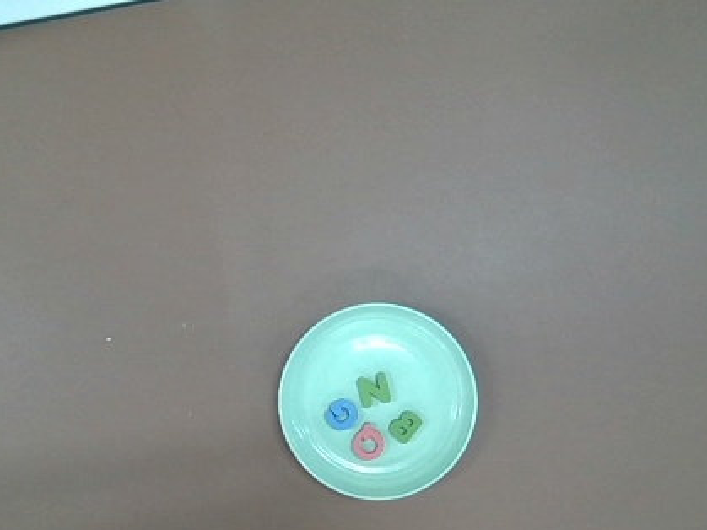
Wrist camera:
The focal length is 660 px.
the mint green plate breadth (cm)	19.9
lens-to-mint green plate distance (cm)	67.6
